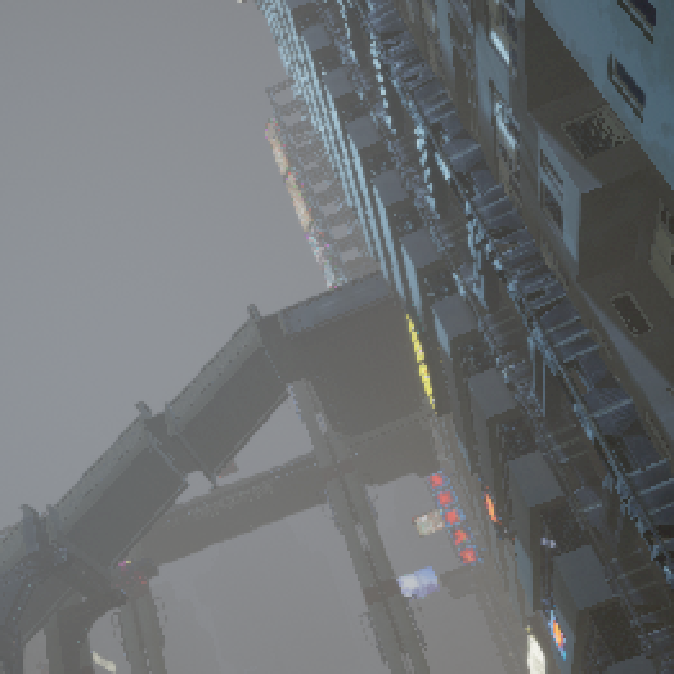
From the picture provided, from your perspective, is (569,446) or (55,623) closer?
(569,446)

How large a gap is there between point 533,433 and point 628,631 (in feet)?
18.6

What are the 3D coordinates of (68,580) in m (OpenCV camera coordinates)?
(-12.77, 11.59, 37.03)

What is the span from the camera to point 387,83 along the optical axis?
27471 millimetres

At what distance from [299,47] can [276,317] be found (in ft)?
37.5

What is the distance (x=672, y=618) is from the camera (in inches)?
708

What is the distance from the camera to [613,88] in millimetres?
16062

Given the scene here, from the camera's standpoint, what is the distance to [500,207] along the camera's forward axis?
20.2 meters

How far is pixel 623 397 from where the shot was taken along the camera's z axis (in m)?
16.5

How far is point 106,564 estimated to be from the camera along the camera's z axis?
1552 inches

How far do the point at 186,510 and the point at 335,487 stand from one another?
11.1 meters

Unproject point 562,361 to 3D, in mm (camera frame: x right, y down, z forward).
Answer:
(4588, 658, 17286)

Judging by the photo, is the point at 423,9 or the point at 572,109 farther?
the point at 423,9

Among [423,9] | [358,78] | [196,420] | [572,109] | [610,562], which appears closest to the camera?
[610,562]

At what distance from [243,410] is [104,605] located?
471 inches

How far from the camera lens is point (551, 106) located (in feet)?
69.4

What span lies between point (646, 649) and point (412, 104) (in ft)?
48.0

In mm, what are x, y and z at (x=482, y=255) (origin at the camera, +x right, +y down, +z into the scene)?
(3691, -1840, 22142)

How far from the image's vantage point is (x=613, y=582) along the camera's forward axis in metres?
18.8

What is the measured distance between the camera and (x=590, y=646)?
21.8 metres

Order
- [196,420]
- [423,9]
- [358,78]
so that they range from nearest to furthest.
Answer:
[423,9], [358,78], [196,420]

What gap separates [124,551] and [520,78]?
29379 mm
